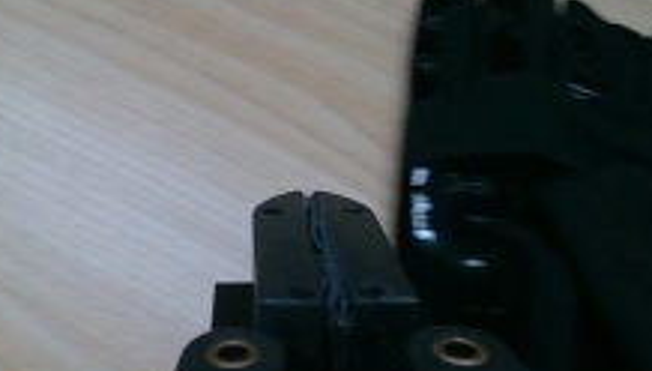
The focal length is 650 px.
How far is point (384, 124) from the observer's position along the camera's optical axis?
0.196 metres

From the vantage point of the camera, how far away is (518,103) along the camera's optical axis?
0.182 metres

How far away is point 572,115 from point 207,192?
10.0 centimetres

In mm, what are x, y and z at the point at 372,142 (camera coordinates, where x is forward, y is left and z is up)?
(191, -13, 12)

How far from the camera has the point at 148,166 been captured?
0.578ft

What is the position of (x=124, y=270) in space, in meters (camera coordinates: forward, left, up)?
(0.158, 0.051, -0.021)

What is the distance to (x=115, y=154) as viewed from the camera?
177 millimetres

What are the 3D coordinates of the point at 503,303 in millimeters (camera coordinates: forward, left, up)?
(149, -39, -26)

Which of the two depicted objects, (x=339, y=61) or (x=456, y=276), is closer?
(x=456, y=276)

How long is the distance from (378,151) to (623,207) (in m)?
0.064

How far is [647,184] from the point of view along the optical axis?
0.172 metres

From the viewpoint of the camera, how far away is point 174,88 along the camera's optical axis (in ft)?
0.632

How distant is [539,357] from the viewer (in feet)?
0.451

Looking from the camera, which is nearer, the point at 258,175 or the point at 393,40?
the point at 258,175

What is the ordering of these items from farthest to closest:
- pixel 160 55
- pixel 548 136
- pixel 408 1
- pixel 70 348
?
pixel 408 1 > pixel 160 55 > pixel 548 136 > pixel 70 348

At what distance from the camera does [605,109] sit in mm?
187

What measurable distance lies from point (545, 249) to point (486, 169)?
0.026 meters

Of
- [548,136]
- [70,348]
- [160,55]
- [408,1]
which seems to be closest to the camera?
[70,348]

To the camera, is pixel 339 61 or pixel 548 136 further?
pixel 339 61

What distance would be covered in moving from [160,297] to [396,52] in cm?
11.0

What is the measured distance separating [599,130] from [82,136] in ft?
0.462

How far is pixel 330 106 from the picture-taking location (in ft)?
0.647
